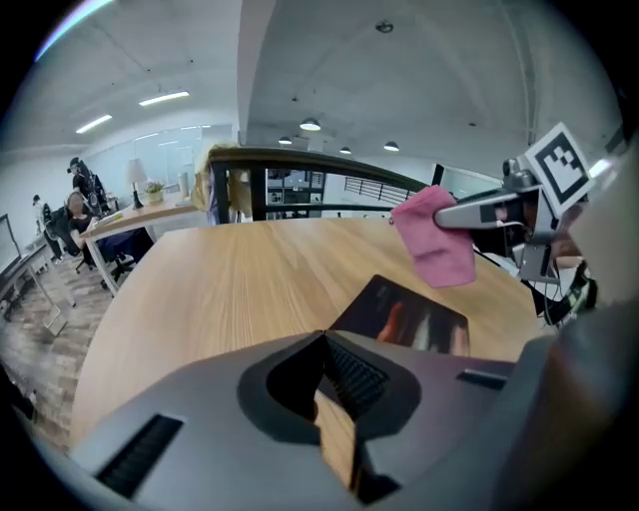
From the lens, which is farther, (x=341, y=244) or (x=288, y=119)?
(x=288, y=119)

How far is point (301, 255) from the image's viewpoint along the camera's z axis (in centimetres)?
34.0

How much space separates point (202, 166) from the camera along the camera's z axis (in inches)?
17.04

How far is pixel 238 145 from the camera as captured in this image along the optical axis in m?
0.48

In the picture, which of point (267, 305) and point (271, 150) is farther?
point (271, 150)

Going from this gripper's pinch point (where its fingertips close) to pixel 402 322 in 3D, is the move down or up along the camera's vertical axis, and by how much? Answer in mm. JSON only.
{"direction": "down", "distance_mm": 45}

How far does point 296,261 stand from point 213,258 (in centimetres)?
18.2

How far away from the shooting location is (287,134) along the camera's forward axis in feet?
14.80

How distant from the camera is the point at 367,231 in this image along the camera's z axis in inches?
21.20

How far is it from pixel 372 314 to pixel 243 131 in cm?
515.5

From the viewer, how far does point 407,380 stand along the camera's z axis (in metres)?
0.04

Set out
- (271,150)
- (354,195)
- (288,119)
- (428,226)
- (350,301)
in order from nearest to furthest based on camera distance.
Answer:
(428,226), (350,301), (271,150), (288,119), (354,195)

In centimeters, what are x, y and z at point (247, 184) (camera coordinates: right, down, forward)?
(-30.7, -31.2, 57.5)

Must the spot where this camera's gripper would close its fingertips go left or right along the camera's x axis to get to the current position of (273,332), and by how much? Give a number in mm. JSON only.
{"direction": "left", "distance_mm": 64}

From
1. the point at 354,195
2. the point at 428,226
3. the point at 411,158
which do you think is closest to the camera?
the point at 428,226

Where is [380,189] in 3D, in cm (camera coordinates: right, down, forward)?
(263.6, -286.7, 579.8)

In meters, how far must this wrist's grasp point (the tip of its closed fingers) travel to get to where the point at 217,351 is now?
0.14

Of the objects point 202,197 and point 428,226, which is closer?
point 428,226

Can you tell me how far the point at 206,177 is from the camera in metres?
0.47

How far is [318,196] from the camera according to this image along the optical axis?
638.0 centimetres

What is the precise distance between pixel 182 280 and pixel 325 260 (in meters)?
0.29

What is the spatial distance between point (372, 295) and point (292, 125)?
238.35 inches

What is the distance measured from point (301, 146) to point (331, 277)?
6.68m

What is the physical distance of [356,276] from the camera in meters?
0.29

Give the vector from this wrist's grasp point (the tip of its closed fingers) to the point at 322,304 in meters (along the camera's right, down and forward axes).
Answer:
(-0.001, 0.020, 0.110)

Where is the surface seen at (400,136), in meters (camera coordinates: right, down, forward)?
(2.873, -4.221, 4.040)

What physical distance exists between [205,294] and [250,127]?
19.937ft
